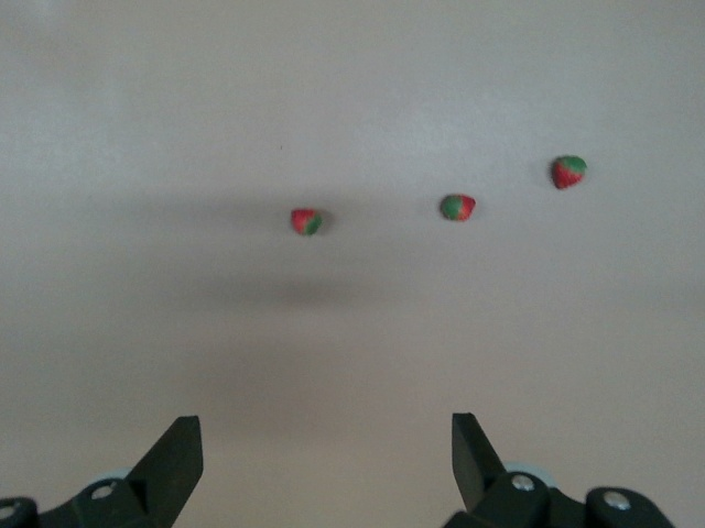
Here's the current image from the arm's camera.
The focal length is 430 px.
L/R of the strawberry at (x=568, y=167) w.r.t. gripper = Right.
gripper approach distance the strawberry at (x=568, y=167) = 12 inches.
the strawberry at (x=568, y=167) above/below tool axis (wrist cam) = Up 5 inches.
